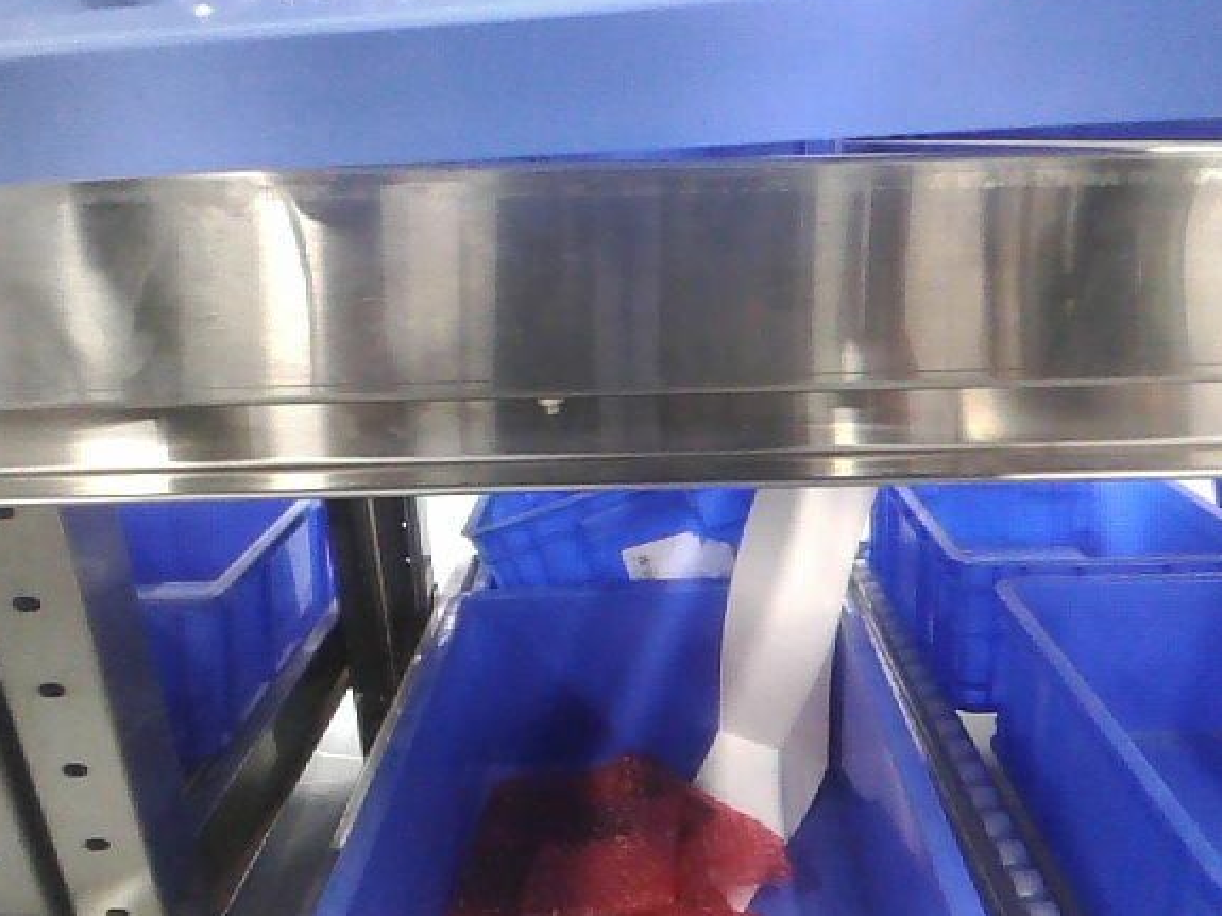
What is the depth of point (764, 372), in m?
0.316
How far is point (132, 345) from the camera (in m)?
0.308
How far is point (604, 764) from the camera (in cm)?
95.2
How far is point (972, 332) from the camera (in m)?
0.314
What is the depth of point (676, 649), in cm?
93.2
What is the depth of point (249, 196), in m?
0.300
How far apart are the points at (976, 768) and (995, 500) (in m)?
0.484
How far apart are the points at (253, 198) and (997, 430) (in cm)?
24.5
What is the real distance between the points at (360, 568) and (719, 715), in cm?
53.3
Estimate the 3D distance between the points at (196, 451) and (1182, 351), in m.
0.317
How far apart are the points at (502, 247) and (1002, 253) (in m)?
0.146
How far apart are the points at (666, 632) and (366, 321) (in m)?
0.662
